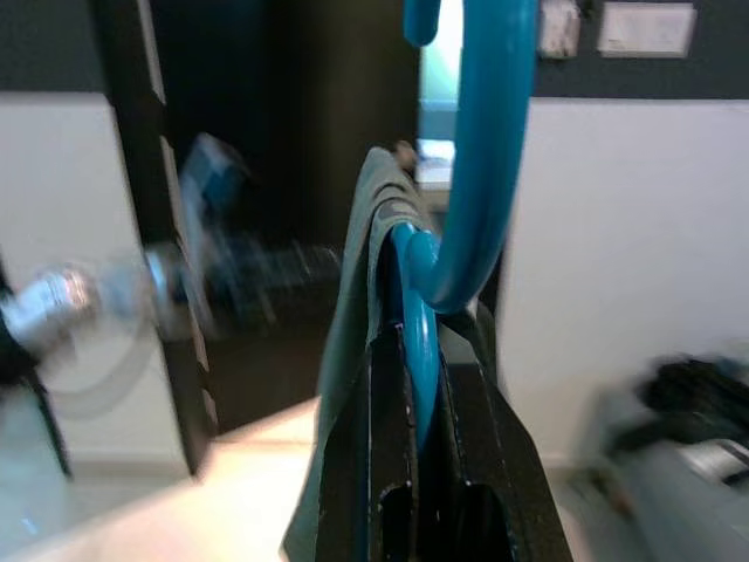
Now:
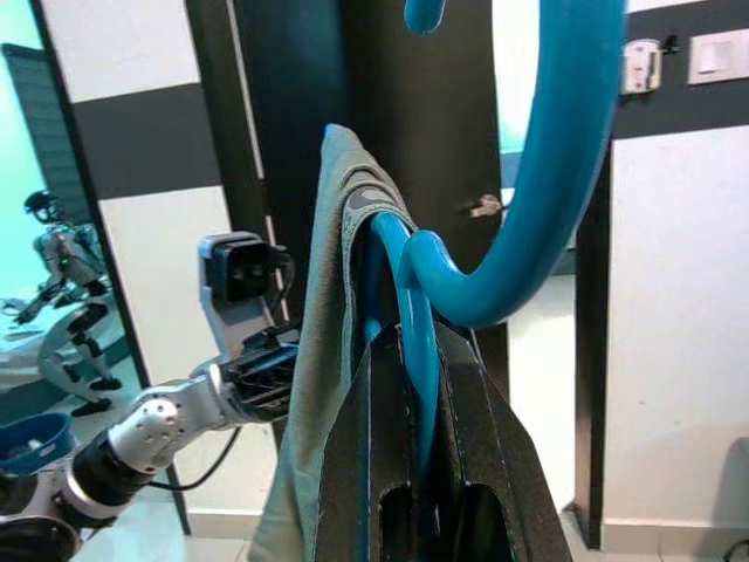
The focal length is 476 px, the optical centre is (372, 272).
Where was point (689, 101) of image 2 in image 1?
[598, 69]
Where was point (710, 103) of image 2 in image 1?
[616, 74]
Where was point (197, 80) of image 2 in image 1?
out of view
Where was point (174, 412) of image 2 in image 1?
moved
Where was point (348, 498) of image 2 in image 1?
on the gripper
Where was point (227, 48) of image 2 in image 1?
out of view
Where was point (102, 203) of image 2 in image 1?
out of view
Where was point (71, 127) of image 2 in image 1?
out of view
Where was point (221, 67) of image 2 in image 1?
out of view
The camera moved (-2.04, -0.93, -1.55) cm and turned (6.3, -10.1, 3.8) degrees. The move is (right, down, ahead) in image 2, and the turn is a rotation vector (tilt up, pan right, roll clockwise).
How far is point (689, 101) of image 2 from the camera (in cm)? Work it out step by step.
Same point in image 1: (598, 69)
Lens distortion: small
With the camera's turn undone = (598, 69) rotated by (-6.3, 10.1, -3.8) degrees = (684, 93)
Shift in y = 93 - 101 = -8 px, too small to triangulate
Depth: about 85.7 cm
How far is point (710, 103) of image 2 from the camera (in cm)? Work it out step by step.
Same point in image 1: (616, 74)
Lens distortion: small
With the camera's turn undone = (616, 74) rotated by (-6.3, 10.1, -3.8) degrees = (706, 96)
Shift in y = 96 - 103 = -7 px, too small to triangulate
Depth: about 85.2 cm
